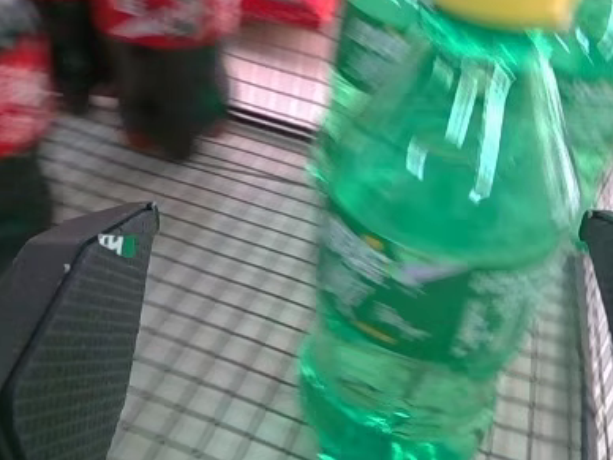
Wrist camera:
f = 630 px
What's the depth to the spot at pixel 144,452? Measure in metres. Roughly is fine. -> Roughly 0.21 metres.
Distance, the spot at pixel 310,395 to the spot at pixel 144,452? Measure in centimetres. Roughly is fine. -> Roughly 6 centimetres.
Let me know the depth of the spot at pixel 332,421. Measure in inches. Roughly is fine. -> Roughly 8 inches.
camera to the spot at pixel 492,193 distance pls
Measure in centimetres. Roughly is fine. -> Roughly 13 centimetres.
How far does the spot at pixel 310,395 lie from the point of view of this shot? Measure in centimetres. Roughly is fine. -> Roughly 20 centimetres.
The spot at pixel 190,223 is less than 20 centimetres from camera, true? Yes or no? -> No.
